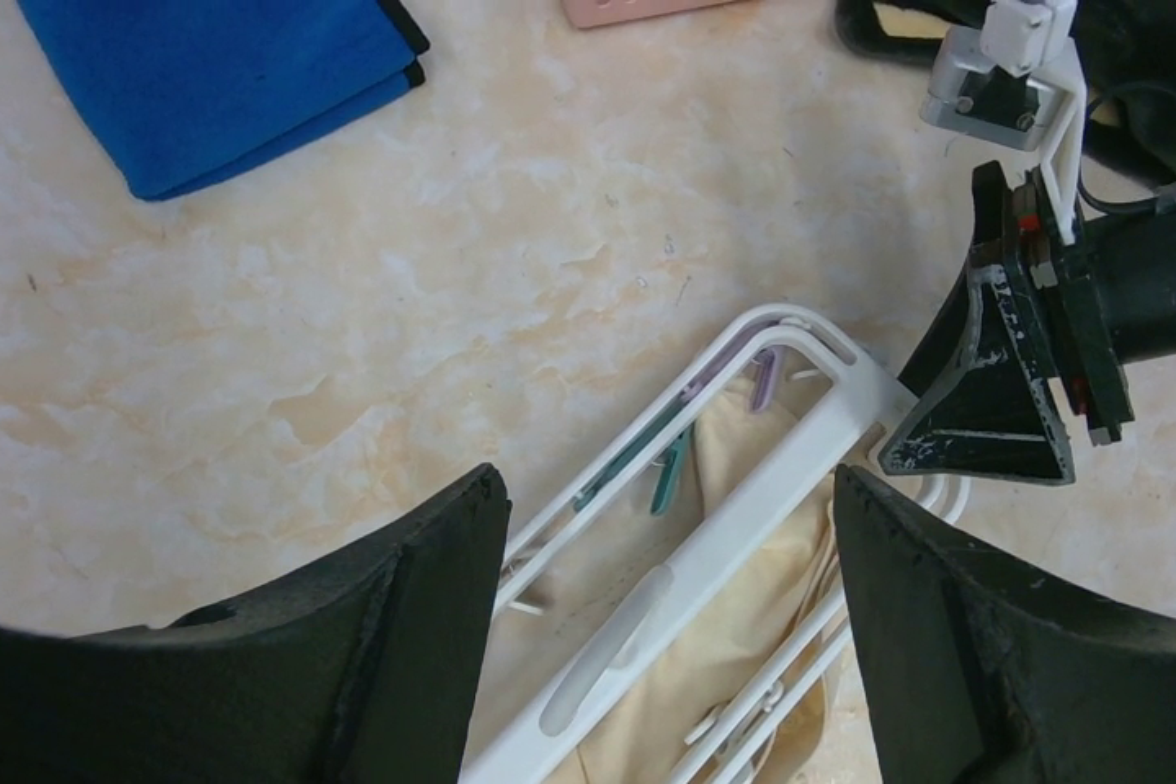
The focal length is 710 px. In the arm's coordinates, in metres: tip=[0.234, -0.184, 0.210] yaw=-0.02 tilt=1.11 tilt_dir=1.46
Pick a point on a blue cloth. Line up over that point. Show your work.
Blue cloth: pixel (208, 82)
Spot straight below the gripper: (596, 524)
Gap right in the image ≈ -0.187 m
Gap up in the image ≈ 0.197 m
Image right, in the arm's axes = (cos(yaw), sin(yaw)) = (cos(-0.02), sin(-0.02)) = (1.000, -0.020)
Image up, in the arm's axes = (-sin(yaw), cos(yaw)) = (0.020, 1.000)
Move = gap right * image right + gap up * image up = -0.187 * (1.000, -0.020) + 0.197 * (0.020, 1.000) = (-0.183, 0.201) m
Goal = tip + move = (0.234, -0.184) + (-0.183, 0.201) = (0.051, 0.017) m
Length of the move = sqrt((-0.183)^2 + 0.201^2) = 0.272 m
Lined up before moving (within 0.02 m)? 0.272 >= 0.02, so no
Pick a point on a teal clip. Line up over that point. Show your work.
Teal clip: pixel (675, 456)
Spot straight below the gripper: (596, 524)
Gap right in the image ≈ 0.035 m
Gap up in the image ≈ 0.032 m
Image right, in the arm's axes = (cos(yaw), sin(yaw)) = (cos(-0.02), sin(-0.02)) = (1.000, -0.020)
Image up, in the arm's axes = (-sin(yaw), cos(yaw)) = (0.020, 1.000)
Move = gap right * image right + gap up * image up = 0.035 * (1.000, -0.020) + 0.032 * (0.020, 1.000) = (0.036, 0.031) m
Goal = tip + move = (0.234, -0.184) + (0.036, 0.031) = (0.270, -0.153) m
Length of the move = sqrt(0.036^2 + 0.031^2) = 0.048 m
Lined up before moving (within 0.02 m)? 0.048 >= 0.02, so no
